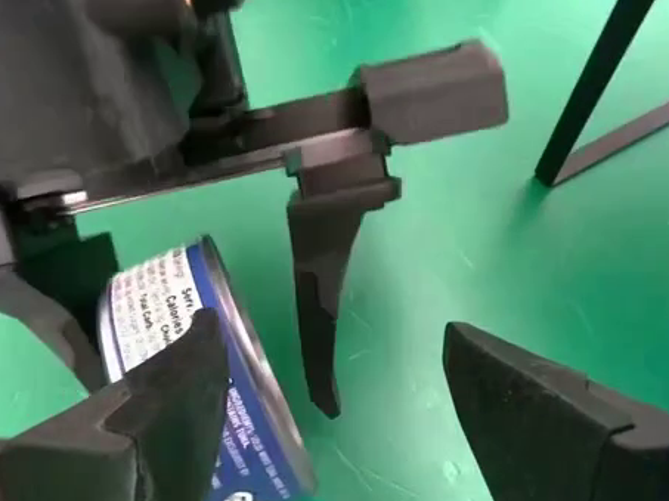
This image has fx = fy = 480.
The axial distance from the jaws to the blue-labelled tin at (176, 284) is 2 centimeters.
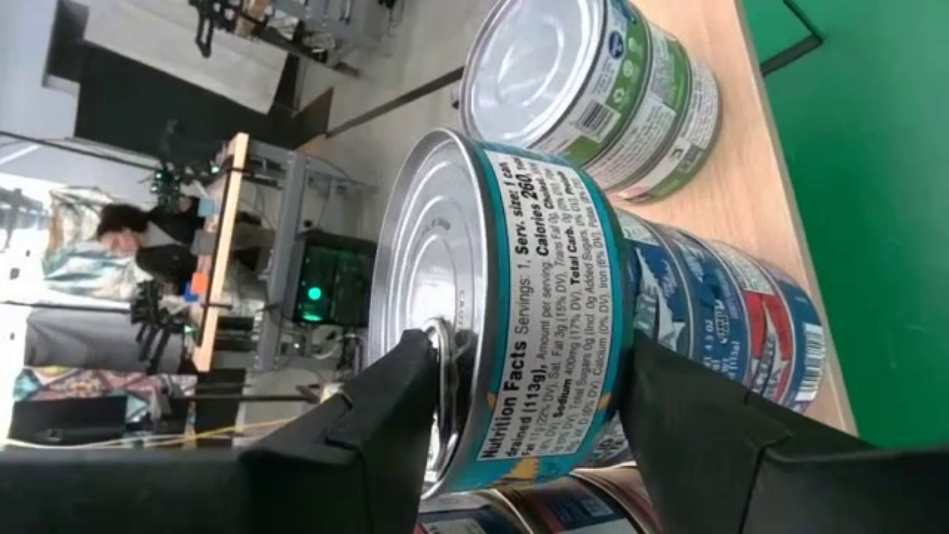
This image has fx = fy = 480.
The axial distance from the jaws to the lid at (531, 54) is 13 centimeters.
